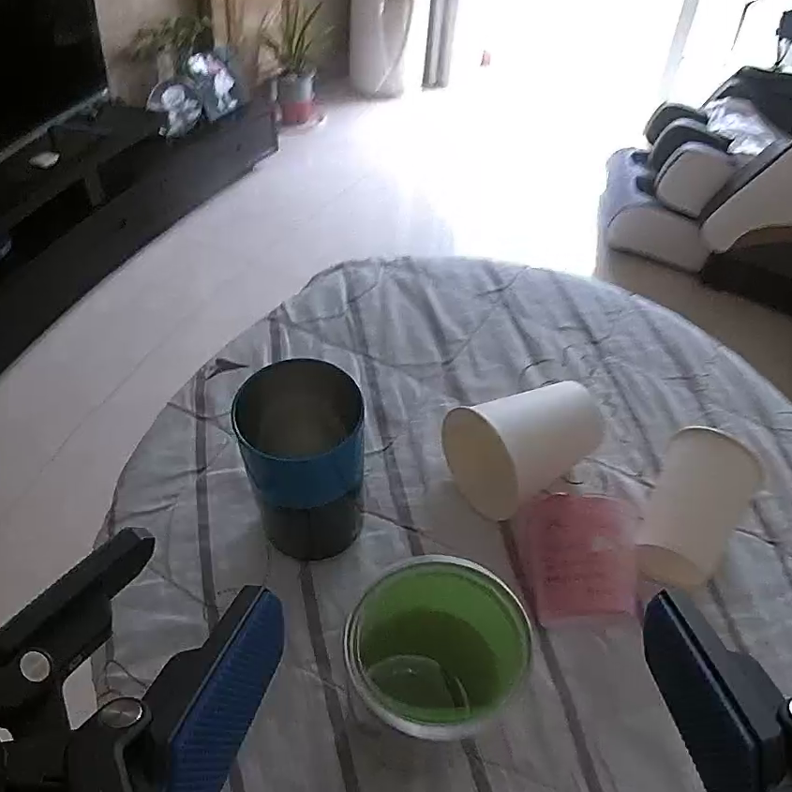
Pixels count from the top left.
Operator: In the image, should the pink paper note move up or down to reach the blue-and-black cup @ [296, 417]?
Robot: up
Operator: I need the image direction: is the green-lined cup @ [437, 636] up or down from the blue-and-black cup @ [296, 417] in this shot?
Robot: down
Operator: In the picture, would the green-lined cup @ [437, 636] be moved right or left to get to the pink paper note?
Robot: right
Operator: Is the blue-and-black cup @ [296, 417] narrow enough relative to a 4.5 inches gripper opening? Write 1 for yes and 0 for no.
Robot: 1
